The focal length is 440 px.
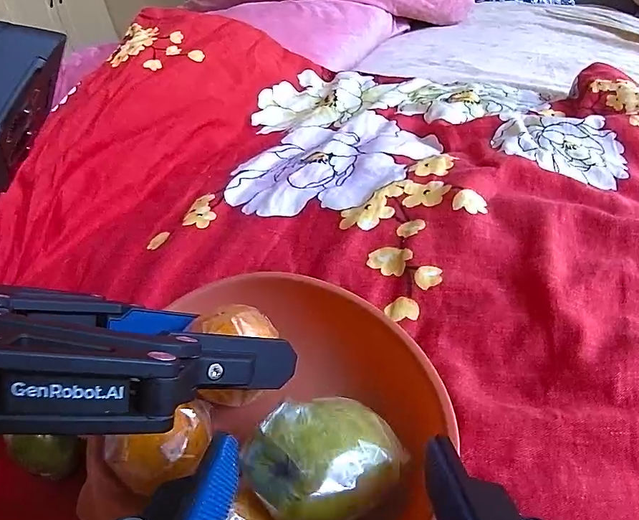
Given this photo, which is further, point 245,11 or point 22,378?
point 245,11

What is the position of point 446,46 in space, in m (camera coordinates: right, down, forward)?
(0.214, -0.380, 0.681)

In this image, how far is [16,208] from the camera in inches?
12.53

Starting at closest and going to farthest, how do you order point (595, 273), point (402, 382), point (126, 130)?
point (402, 382)
point (595, 273)
point (126, 130)

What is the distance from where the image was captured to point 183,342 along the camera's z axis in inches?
4.77

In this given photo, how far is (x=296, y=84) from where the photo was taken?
469mm

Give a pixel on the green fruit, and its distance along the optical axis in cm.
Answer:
[324, 464], 11.1 cm

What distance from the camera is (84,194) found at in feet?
1.138

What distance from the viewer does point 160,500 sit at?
79mm

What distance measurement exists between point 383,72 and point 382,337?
0.503m

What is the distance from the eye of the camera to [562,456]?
0.388ft

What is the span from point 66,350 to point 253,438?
6.4 centimetres

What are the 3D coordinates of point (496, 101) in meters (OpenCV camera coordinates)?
(0.172, -0.163, 0.394)

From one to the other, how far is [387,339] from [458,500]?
0.085m

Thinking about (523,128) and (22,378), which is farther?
(523,128)

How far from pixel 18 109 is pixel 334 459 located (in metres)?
0.131

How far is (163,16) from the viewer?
434 mm

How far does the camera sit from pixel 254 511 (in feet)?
0.374
